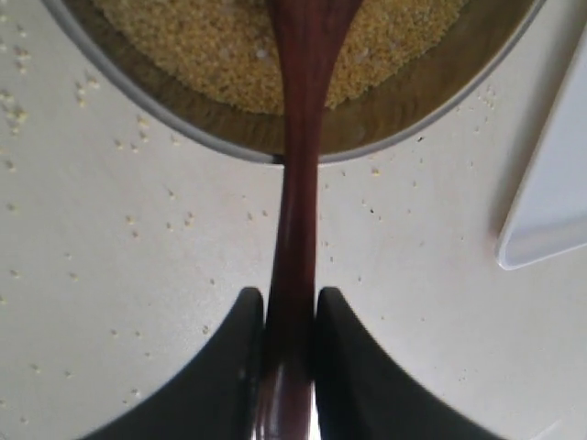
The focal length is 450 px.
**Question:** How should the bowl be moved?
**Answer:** Keep it level and move it slowly so the grains don't spill.

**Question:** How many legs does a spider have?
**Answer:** A spider has eight legs.

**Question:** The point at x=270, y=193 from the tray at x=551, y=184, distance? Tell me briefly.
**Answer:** They're about 21.1 cm apart.

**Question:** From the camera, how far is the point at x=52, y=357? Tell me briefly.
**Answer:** The depth is 18.5 cm.

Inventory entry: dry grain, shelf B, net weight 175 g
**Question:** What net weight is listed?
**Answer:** 175 g

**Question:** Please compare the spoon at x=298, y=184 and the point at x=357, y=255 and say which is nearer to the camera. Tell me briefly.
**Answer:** I'd say the spoon at x=298, y=184.

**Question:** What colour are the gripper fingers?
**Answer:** Black

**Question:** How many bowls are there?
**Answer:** One

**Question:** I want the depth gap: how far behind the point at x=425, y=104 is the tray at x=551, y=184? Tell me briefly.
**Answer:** 17.5 cm behind.

